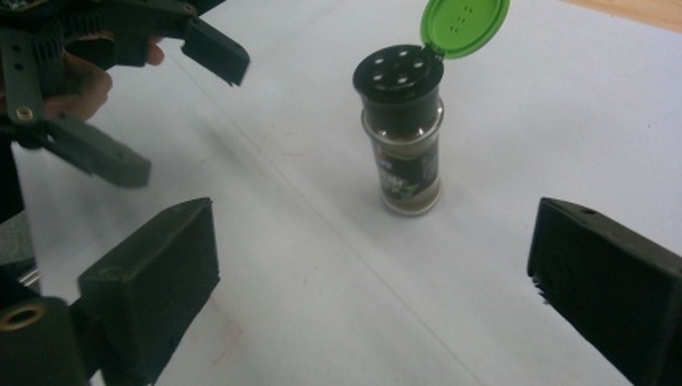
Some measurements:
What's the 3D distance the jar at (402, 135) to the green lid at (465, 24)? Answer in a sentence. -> I'd say 2 in.
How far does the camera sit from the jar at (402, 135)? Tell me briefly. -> Depth: 7 in.
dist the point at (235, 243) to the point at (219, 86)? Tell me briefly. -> 7 in or so.
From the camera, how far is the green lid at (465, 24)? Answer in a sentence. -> The depth is 6 in.
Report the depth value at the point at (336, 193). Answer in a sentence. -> The point at (336, 193) sits about 10 in away.
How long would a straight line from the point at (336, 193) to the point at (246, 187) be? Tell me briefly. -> 3 in
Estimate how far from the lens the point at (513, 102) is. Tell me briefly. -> Close to 11 in.
